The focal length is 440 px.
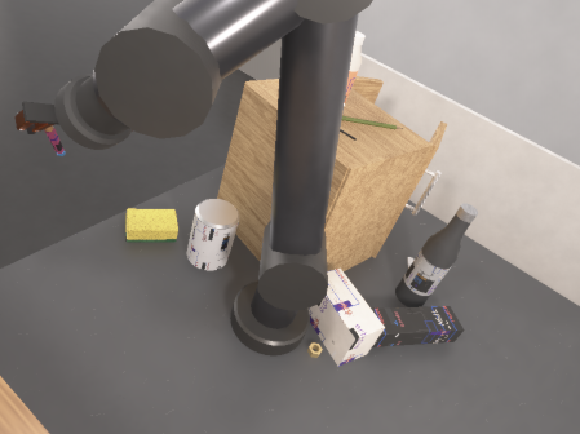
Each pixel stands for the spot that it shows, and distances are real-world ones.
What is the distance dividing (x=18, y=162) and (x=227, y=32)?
182.3 centimetres

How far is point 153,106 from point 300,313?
45.5cm

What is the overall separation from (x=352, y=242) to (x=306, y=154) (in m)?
0.349

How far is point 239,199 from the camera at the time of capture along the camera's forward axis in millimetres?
833

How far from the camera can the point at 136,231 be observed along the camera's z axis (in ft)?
2.522

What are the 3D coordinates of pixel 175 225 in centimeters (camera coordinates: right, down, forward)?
(-20.6, 1.5, 80.0)

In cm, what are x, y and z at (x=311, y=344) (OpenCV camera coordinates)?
(3.5, 20.3, 72.1)

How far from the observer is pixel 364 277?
88.8 centimetres

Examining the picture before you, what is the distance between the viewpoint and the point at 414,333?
0.766 metres

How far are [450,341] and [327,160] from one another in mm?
496

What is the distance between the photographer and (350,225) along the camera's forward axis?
750 mm

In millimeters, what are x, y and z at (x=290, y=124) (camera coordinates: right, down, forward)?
(0, -100, 474)

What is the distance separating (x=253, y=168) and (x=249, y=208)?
0.081m

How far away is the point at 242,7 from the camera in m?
0.363

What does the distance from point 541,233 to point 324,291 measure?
769mm

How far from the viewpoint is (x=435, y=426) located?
686 mm

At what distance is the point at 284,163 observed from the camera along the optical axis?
50.9 cm

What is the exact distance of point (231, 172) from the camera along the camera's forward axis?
82.9cm
